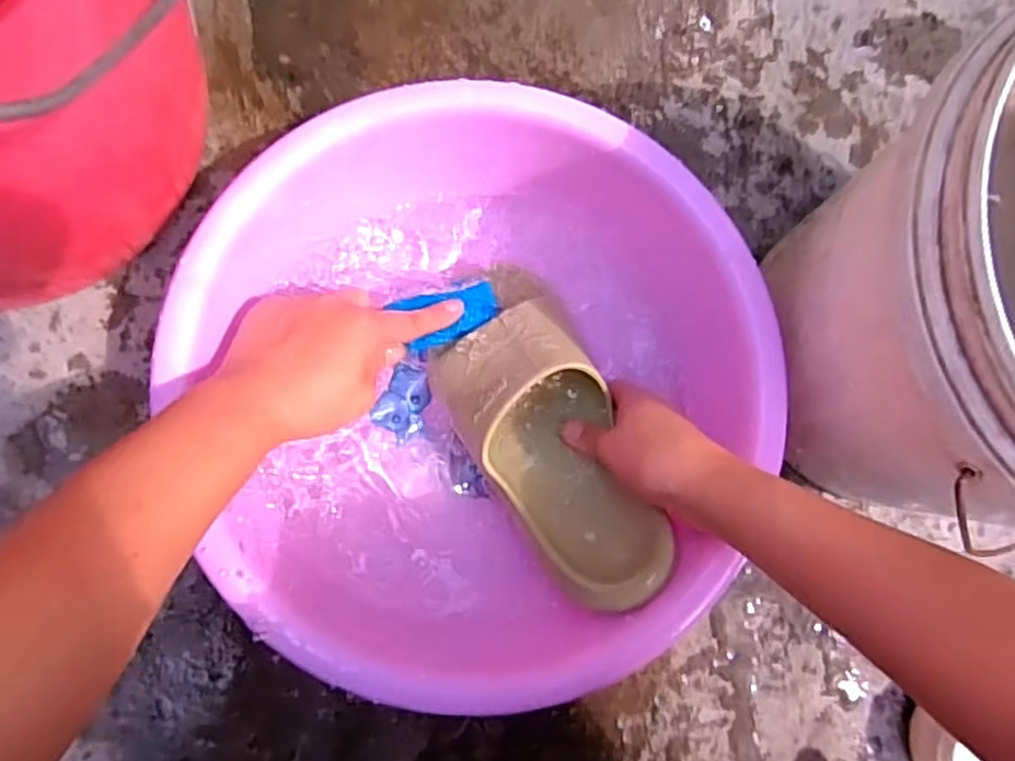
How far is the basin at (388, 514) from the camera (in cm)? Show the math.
Edges: (147, 397), (786, 397)
True span ≈ 39.4 cm
Span in pixels = 786 - 147 = 639 px
Focal length ≈ 730 px
Depth = focal length * true span / span in pixels = 730 * 39.4 / 639 = 45.0 cm
